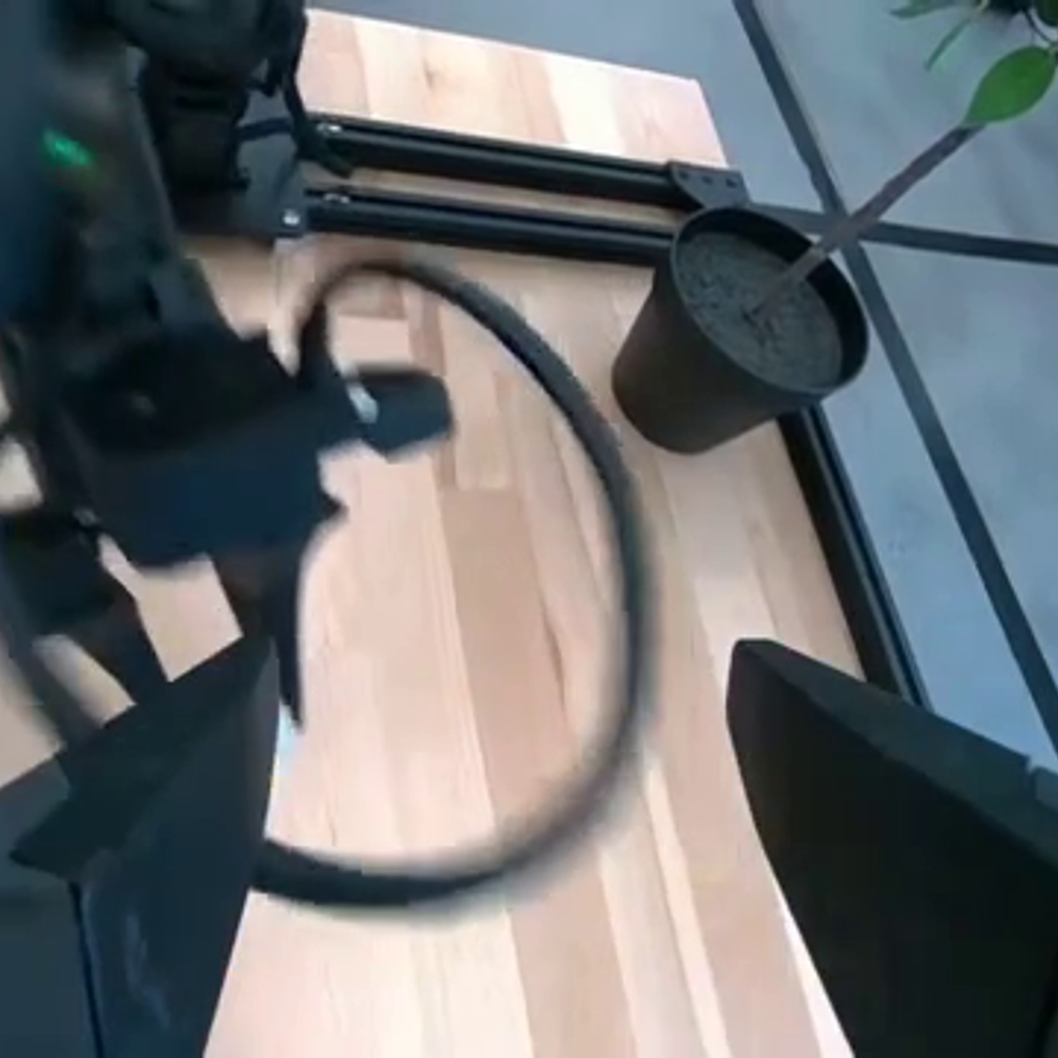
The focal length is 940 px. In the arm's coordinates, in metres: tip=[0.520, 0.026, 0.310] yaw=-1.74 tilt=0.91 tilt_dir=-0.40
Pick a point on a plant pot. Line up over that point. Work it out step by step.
Plant pot: at (736, 324)
Where the gripper would land: (217, 951)
Error right in the picture ≈ 0.234 m
Error up in the picture ≈ 0.308 m
Picture right, in the arm's axes = (cos(yaw), sin(yaw)) = (cos(-1.74), sin(-1.74)) = (-0.168, -0.986)
Picture up, in the arm's axes = (-sin(yaw), cos(yaw)) = (0.986, -0.168)
Move = error right × picture right + error up × picture up = 0.234 × (-0.168, -0.986) + 0.308 × (0.986, -0.168) = (0.264, -0.282) m
New position = tip + move = (0.520, 0.026) + (0.264, -0.282) = (0.784, -0.256) m
Length of the move = √(0.264² + (-0.282)²) = 0.386 m
Already lined up (within 0.02 m)? 0.386 ≥ 0.02, so no
